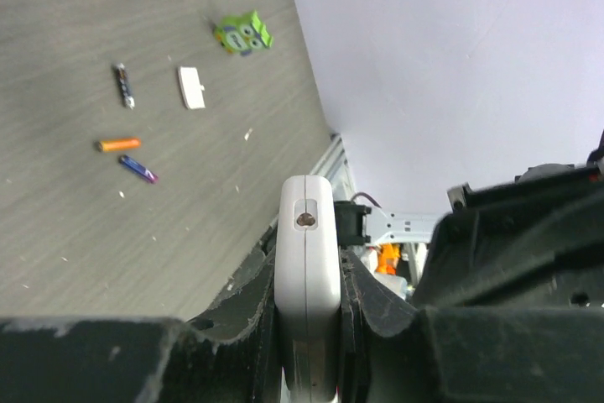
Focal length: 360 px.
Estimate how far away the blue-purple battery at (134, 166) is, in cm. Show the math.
True size ~ 4.3 cm
Edges: (121, 157), (156, 181)
Size in the image = sqrt((156 - 121)**2 + (181 - 157)**2) = 42 px
Distance from the camera = focal length * true size / size in the image = 360 * 4.3 / 42 = 36.9 cm
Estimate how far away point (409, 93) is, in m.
0.770
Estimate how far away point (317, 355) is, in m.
0.094
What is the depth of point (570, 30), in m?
0.617
